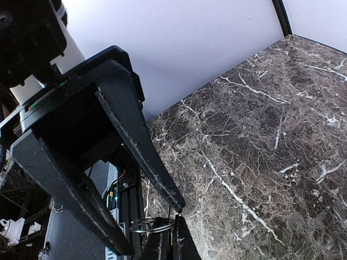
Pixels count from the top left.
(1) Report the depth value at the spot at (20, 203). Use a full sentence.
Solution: In this image, the depth of the spot at (20, 203) is roughly 2363 mm.
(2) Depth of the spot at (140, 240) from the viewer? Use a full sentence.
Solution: The scene depth at the spot at (140, 240) is 350 mm.
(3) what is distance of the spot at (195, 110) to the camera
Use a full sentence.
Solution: The scene depth at the spot at (195, 110) is 555 mm.
